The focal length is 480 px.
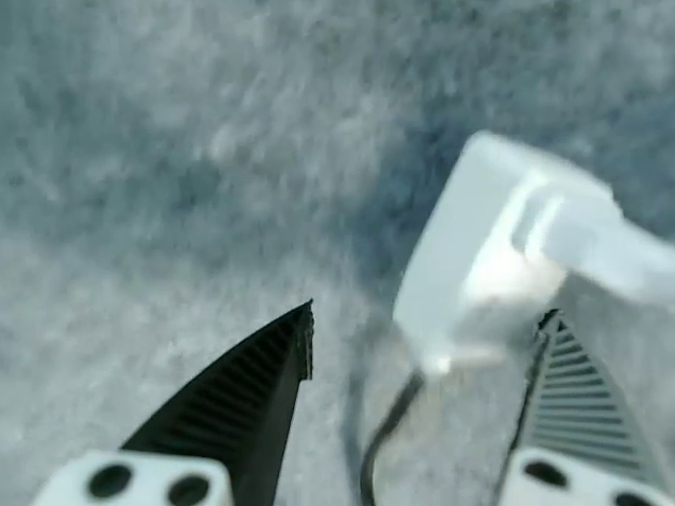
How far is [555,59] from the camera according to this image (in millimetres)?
126

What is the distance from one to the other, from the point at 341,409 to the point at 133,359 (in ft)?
0.25

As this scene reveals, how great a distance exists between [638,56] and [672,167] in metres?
0.03

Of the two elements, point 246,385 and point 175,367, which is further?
point 175,367

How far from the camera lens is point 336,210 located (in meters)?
0.14

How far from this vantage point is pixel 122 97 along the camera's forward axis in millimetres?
140

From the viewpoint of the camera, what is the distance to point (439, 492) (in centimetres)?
17.8

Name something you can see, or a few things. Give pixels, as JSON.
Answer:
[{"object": "black cord", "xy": [384, 435]}]

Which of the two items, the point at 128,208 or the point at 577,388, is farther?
the point at 128,208

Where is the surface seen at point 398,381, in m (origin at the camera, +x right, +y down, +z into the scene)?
(0.021, 0.044, 0.165)

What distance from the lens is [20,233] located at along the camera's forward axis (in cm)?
15.9

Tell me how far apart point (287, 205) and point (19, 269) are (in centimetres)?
9.7

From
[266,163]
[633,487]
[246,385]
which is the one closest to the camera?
[633,487]

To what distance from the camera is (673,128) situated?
5.05 inches

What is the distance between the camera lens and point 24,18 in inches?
5.35

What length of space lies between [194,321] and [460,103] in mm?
110

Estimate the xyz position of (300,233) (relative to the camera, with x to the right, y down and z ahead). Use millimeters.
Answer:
(-11, -6, 149)

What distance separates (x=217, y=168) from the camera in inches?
5.68
